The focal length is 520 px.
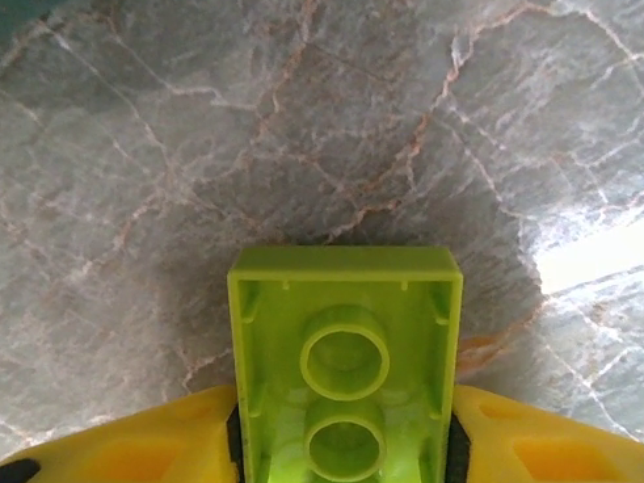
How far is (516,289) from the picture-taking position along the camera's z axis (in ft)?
0.276

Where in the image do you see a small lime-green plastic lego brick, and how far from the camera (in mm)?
(344,361), 81 mm

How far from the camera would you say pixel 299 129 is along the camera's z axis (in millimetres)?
77

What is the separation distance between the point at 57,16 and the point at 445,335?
0.071m

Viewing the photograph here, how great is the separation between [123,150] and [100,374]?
1.65 inches

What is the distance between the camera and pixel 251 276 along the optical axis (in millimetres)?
72

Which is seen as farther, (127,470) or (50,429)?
(50,429)

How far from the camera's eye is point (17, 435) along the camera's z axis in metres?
0.101

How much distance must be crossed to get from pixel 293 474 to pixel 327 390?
21 mm

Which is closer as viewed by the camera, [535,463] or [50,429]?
[535,463]

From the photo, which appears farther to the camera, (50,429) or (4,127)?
(50,429)

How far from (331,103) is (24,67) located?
45mm

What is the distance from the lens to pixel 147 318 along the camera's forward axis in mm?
90

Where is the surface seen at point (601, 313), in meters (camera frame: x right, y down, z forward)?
(0.047, 0.012, 0.085)

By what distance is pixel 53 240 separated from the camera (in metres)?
0.085

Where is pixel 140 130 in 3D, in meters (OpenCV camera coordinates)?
(-0.027, -0.017, 0.078)

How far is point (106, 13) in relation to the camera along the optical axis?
0.072 m

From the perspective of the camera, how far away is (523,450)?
7.0 centimetres
